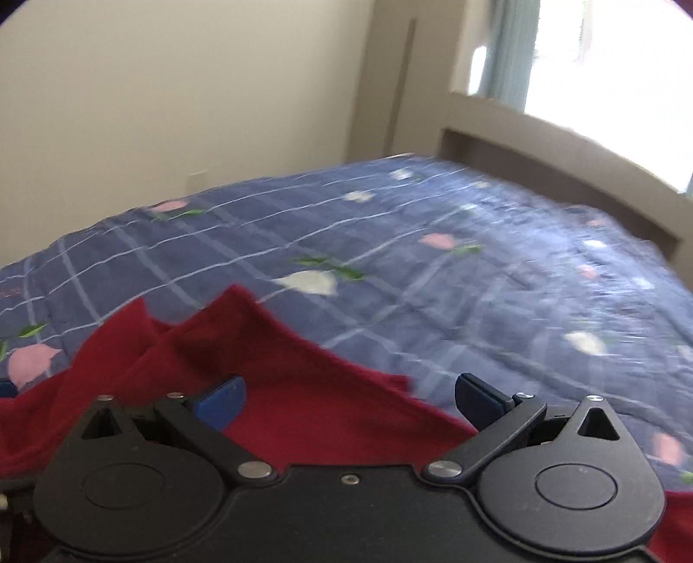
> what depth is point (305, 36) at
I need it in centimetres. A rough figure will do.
110
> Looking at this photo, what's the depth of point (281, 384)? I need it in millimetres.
158
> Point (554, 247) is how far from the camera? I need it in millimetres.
510
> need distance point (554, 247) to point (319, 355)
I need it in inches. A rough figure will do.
21
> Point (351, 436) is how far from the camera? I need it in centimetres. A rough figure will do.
14
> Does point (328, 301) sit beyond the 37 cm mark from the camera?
no
